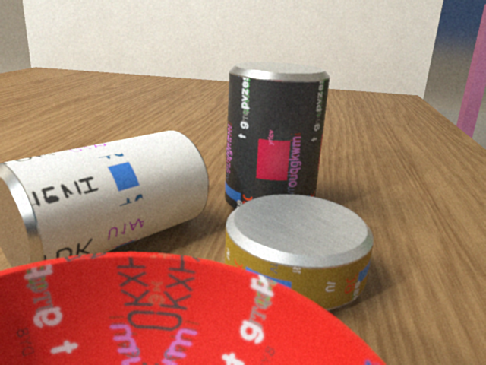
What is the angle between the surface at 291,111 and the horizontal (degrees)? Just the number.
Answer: 90
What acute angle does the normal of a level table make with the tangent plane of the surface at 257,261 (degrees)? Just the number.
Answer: 0
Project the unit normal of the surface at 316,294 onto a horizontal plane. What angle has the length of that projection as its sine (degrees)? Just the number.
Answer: 90
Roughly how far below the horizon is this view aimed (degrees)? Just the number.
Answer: 22
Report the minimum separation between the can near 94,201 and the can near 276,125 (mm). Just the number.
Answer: 30
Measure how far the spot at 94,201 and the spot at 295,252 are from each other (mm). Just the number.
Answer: 111
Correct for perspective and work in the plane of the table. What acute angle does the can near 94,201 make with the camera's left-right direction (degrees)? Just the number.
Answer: 47
